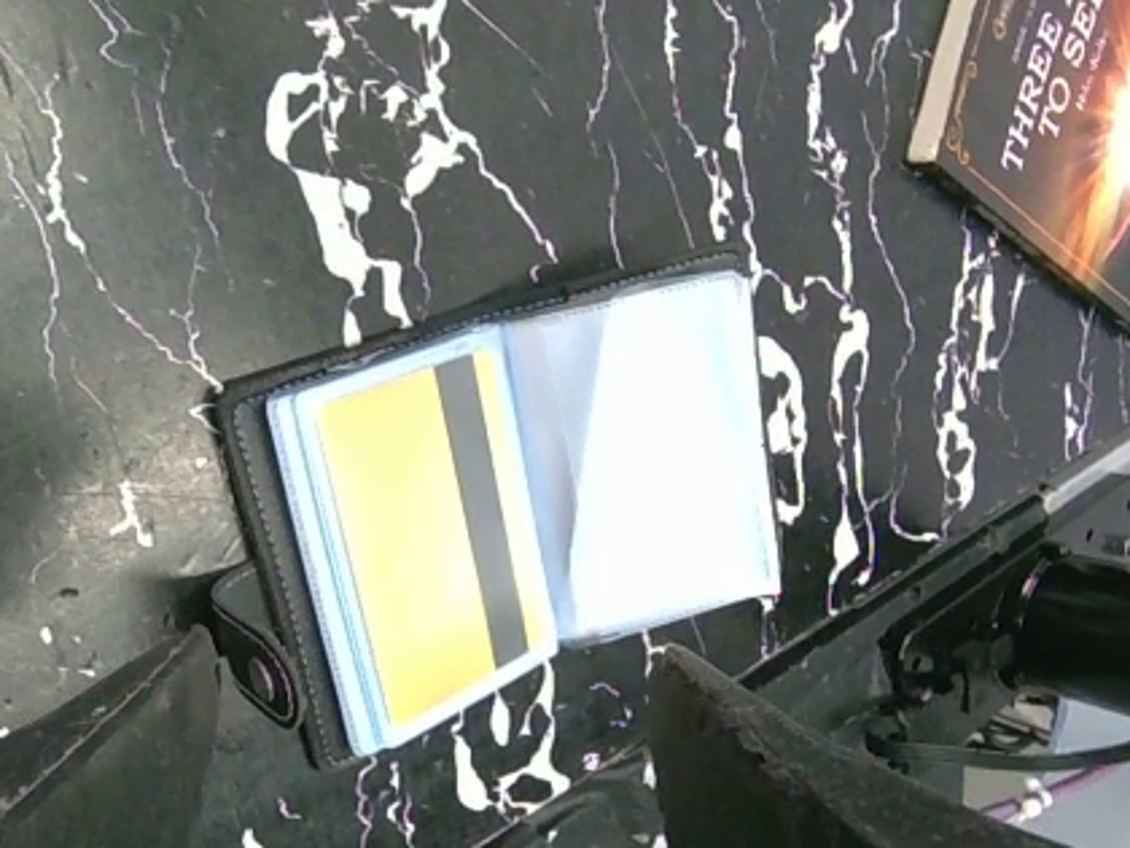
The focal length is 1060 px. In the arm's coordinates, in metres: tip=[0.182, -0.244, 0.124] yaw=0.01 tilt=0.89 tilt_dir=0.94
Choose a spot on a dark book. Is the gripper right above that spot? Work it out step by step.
Dark book: at (1093, 79)
Going straight down, the gripper lands at: (145, 536)
Error right in the picture ≈ 0.385 m
Error up in the picture ≈ 0.143 m
Picture right, in the arm's axes = (cos(yaw), sin(yaw)) = (cos(0.01), sin(0.01)) = (1.000, 0.010)
Picture up, in the arm's axes = (-sin(yaw), cos(yaw)) = (-0.010, 1.000)
Move = error right · picture right + error up · picture up = 0.385 · (1.000, 0.010) + 0.143 · (-0.010, 1.000) = (0.384, 0.147) m
New position = tip + move = (0.182, -0.244) + (0.384, 0.147) = (0.566, -0.097) m
Length of the move = √(0.384² + 0.147²) = 0.411 m
Lined up (within 0.02 m)? 0.411 ≥ 0.02, so no
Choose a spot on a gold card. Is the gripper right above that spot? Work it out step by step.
Gold card: at (407, 523)
Going straight down, the gripper lands at: (145, 536)
Error right in the picture ≈ 0.062 m
Error up in the picture ≈ -0.002 m
Picture right, in the arm's axes = (cos(yaw), sin(yaw)) = (cos(0.01), sin(0.01)) = (1.000, 0.010)
Picture up, in the arm's axes = (-sin(yaw), cos(yaw)) = (-0.010, 1.000)
Move = error right · picture right + error up · picture up = 0.062 · (1.000, 0.010) + (-0.002) · (-0.010, 1.000) = (0.062, -0.001) m
New position = tip + move = (0.182, -0.244) + (0.062, -0.001) = (0.244, -0.245) m
Length of the move = √(0.062² + (-0.001)²) = 0.062 m
Lined up (within 0.02 m)? 0.062 ≥ 0.02, so no
